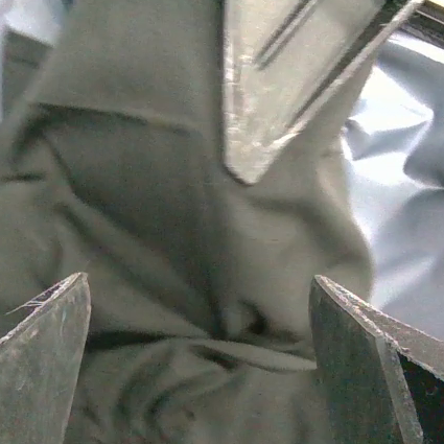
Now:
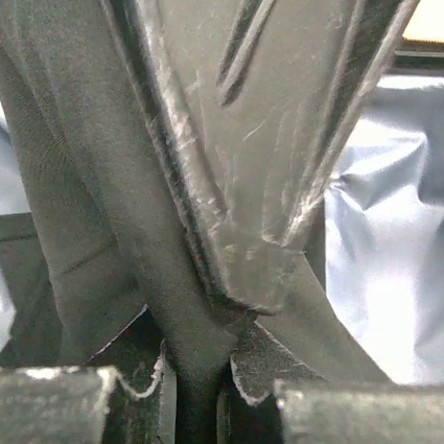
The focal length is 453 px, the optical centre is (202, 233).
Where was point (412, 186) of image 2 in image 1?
[402, 154]
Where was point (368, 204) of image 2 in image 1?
[359, 155]
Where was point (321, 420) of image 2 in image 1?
on the gripper
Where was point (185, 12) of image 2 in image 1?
out of view
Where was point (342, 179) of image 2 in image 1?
[346, 123]
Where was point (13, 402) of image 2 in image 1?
on the gripper
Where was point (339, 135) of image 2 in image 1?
moved
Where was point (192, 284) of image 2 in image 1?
moved
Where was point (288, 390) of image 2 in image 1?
on the gripper
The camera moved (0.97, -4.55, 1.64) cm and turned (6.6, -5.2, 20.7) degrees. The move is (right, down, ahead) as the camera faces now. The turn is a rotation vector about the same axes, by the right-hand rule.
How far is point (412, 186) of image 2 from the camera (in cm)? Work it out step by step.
In image 1: (402, 154)
Lens distortion: small
With the camera's turn undone = (402, 154) rotated by (-6.6, 5.2, -20.7) degrees = (414, 130)
Parallax in y = 130 - 186 = -56 px
Pixels from centre = 130 - 233 = -103 px
Depth = (focal length * move down - pixels from centre * move ahead) / parallax = (453 * (-4.55) - (-103) * 1.64) / (-56) = (-2061.15 - (-168.92)) / (-56) = -1892.23 / (-56) = 33.8 cm
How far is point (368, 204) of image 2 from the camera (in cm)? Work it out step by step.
In image 1: (359, 155)
Lens distortion: small
With the camera's turn undone = (359, 155) rotated by (-6.6, 5.2, -20.7) degrees = (373, 147)
Parallax in y = 147 - 204 = -57 px
Pixels from centre = 147 - 233 = -86 px
Depth = (focal length * move down - pixels from centre * move ahead) / parallax = (453 * (-4.55) - (-86) * 1.64) / (-57) = (-2061.15 - (-141.04)) / (-57) = -1920.11 / (-57) = 33.7 cm
